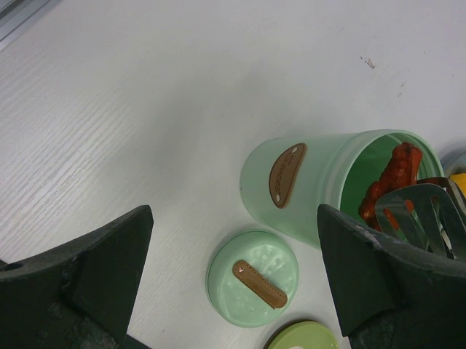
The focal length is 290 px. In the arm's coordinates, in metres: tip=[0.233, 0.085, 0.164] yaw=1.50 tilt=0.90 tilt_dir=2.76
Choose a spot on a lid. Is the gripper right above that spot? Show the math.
Lid: pixel (253, 274)
Going straight down, the gripper lands at: (180, 188)
Gap right in the picture ~ 0.070 m
Gap up in the picture ~ -0.091 m
Picture right, in the arm's axes = (cos(yaw), sin(yaw)) = (cos(1.50), sin(1.50)) = (0.071, 0.997)
Picture up, in the arm's axes = (-sin(yaw), cos(yaw)) = (-0.997, 0.071)
Move = gap right * picture right + gap up * picture up = 0.070 * (0.071, 0.997) + (-0.091) * (-0.997, 0.071) = (0.096, 0.063) m
New position = tip + move = (0.233, 0.085) + (0.096, 0.063) = (0.329, 0.148) m
Length of the move = sqrt(0.096**2 + 0.063**2) = 0.115 m
Lined up (within 0.02 m)? 0.115 >= 0.02, so no
